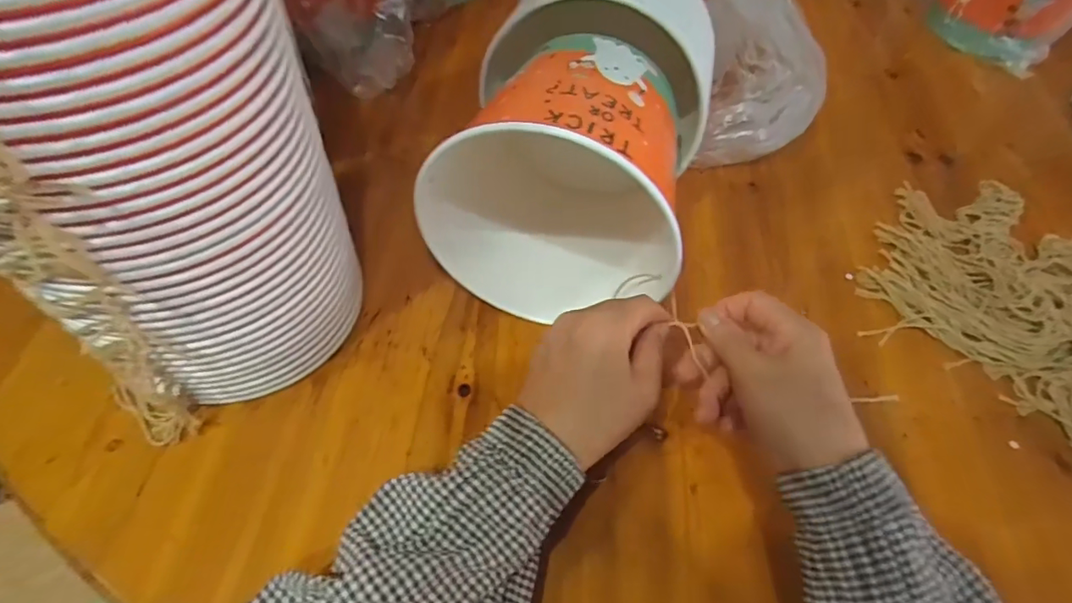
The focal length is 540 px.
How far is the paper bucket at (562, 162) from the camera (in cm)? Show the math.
Opposite edges: (552, 40), (550, 324)
Actual size ≈ 19.1 cm
Size in pixels = sqrt((552 - 550)^2 + (324 - 40)^2) = 284 px
Distance = focal length * actual size / size in pixels = 540 * 19.1 / 284 = 36.3 cm
